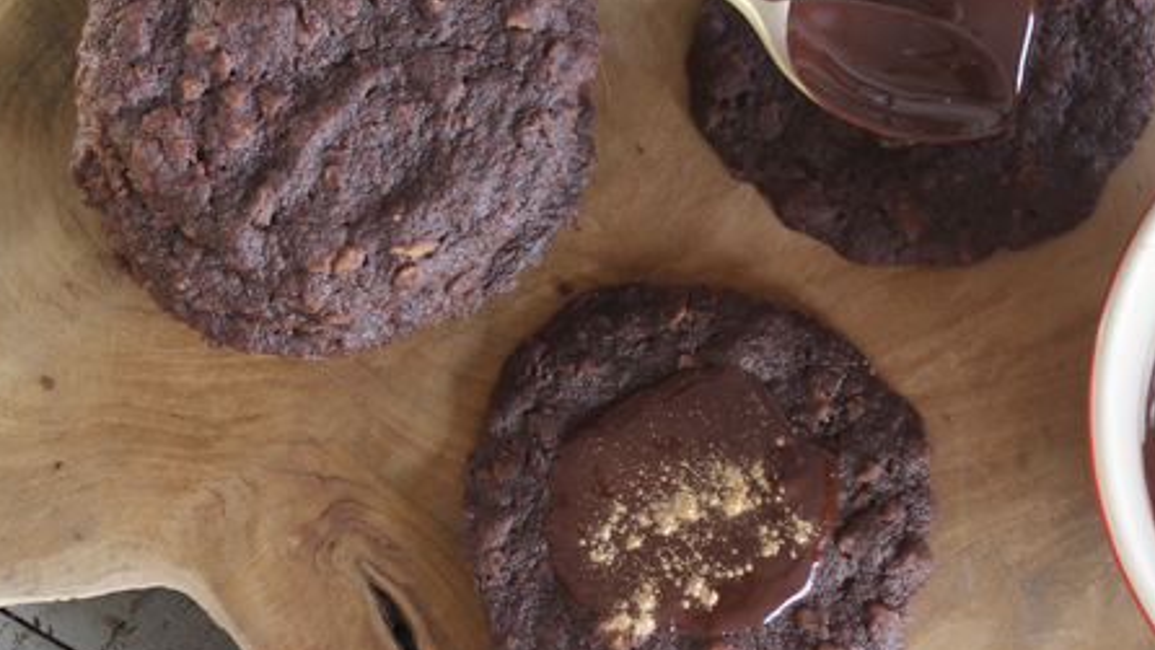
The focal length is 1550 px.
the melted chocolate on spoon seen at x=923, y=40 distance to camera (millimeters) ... 260
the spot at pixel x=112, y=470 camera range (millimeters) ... 281
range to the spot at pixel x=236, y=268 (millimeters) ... 257
